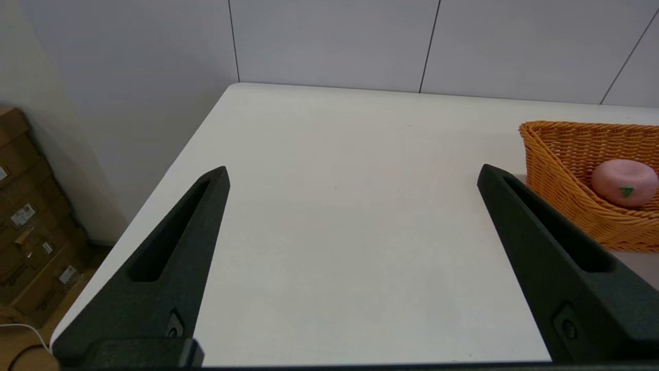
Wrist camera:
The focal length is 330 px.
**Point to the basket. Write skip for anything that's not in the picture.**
[561, 179]

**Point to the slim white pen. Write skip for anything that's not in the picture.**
skip

